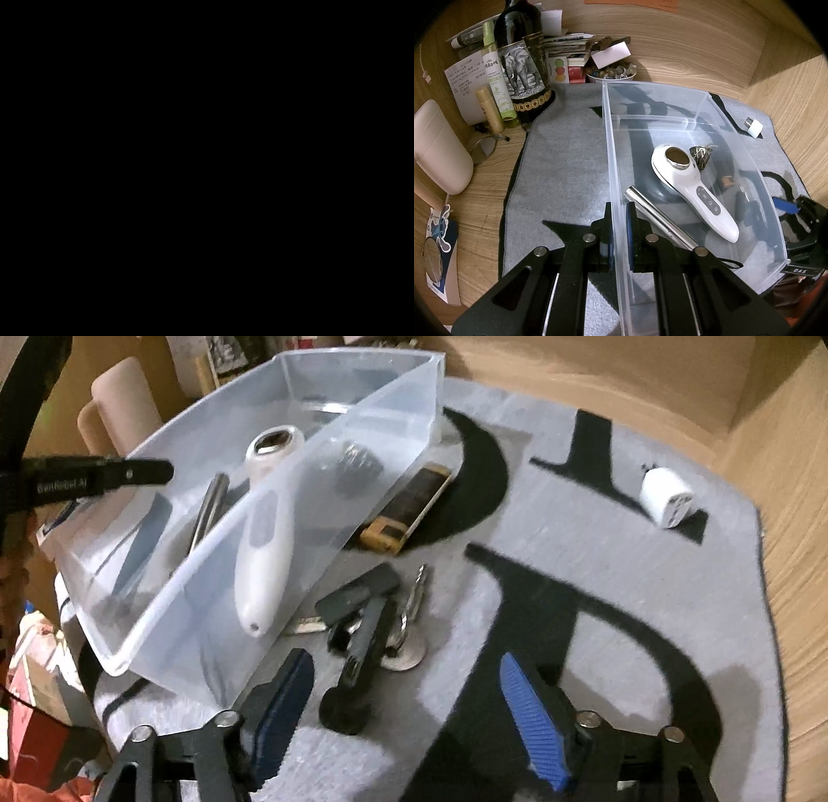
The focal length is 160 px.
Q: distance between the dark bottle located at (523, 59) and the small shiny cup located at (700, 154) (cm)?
26.5 centimeters

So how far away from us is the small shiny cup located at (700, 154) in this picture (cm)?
19.4 centimeters

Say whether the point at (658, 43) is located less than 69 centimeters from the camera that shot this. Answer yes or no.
Yes

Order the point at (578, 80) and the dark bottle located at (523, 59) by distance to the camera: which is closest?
The dark bottle located at (523, 59)

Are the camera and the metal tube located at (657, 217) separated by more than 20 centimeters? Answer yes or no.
No

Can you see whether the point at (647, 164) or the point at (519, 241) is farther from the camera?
The point at (647, 164)

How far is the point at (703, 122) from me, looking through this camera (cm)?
22.0 centimeters

